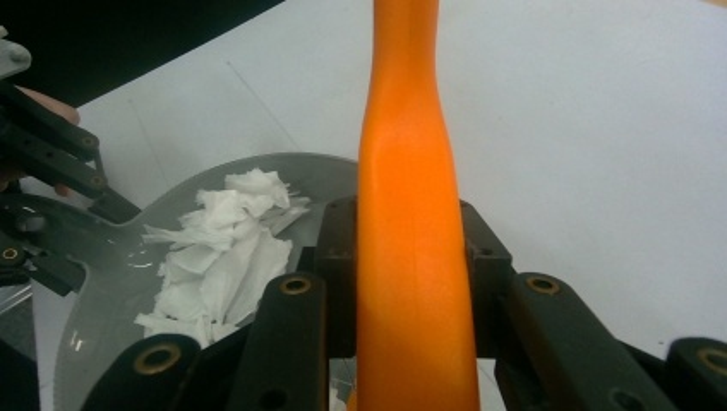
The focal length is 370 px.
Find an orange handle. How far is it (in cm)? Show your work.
Position in the image: (410, 197)
Edges: (357, 205), (460, 205)
Span in the image = 460 - 357 = 103 px
True span ≈ 2.4 cm
Distance = focal length · true span / span in the image = 370 · 2.4 / 103 = 8.6 cm
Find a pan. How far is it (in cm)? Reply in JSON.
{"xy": [102, 283], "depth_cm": 19.0}
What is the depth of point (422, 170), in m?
0.087
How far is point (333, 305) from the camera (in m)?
0.078
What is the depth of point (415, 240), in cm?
7.9
